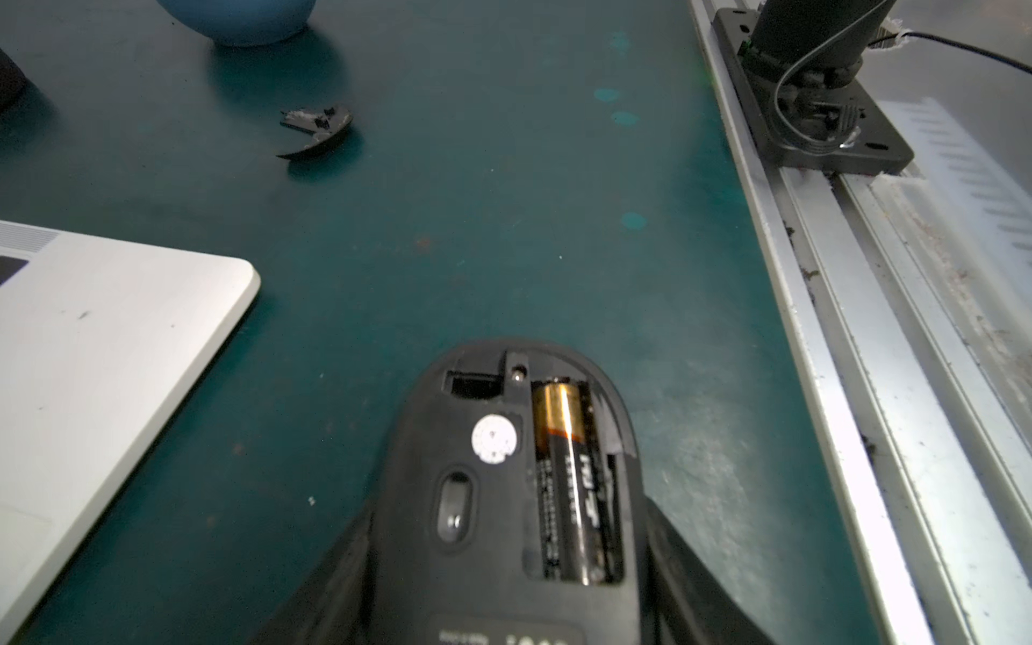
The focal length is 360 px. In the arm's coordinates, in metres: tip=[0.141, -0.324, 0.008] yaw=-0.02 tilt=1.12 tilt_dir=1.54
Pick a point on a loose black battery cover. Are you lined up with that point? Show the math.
Loose black battery cover: at (317, 130)
Going straight down, the gripper lands at: (511, 517)
Offset right in the picture ≈ -0.108 m
Offset up in the picture ≈ 0.182 m
Picture right, in the arm's axes = (cos(yaw), sin(yaw)) = (cos(-0.02), sin(-0.02)) = (1.000, -0.020)
Picture up, in the arm's axes = (-sin(yaw), cos(yaw)) = (0.020, 1.000)
Move = offset right * picture right + offset up * picture up = -0.108 * (1.000, -0.020) + 0.182 * (0.020, 1.000) = (-0.104, 0.184) m
Target = tip + move = (0.141, -0.324) + (-0.104, 0.184) = (0.037, -0.140) m
Distance to move = sqrt((-0.104)^2 + 0.184^2) = 0.211 m
Lined up (within 0.02 m)? 0.211 >= 0.02, so no
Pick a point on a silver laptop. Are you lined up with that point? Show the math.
Silver laptop: at (83, 346)
Going straight down, the gripper lands at: (511, 517)
Offset right in the picture ≈ -0.141 m
Offset up in the picture ≈ 0.046 m
Picture right, in the arm's axes = (cos(yaw), sin(yaw)) = (cos(-0.02), sin(-0.02)) = (1.000, -0.020)
Picture up, in the arm's axes = (-sin(yaw), cos(yaw)) = (0.020, 1.000)
Move = offset right * picture right + offset up * picture up = -0.141 * (1.000, -0.020) + 0.046 * (0.020, 1.000) = (-0.140, 0.049) m
Target = tip + move = (0.141, -0.324) + (-0.140, 0.049) = (0.001, -0.275) m
Distance to move = sqrt((-0.140)^2 + 0.049^2) = 0.148 m
Lined up (within 0.02 m)? 0.148 >= 0.02, so no
